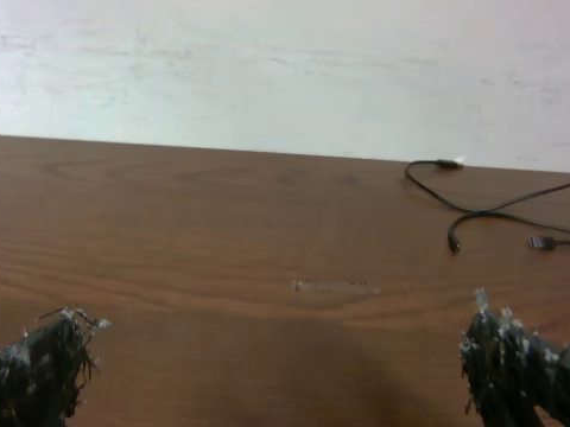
How far away from the viewer does the spot at 172,406 sit?
24.9 centimeters
the depth at the spot at 567,110?
58.1 centimeters
If I'm looking through this camera, how far away is the spot at 252,132?
60.0 centimeters
Depth reading at the spot at 192,104?
57.8 centimeters
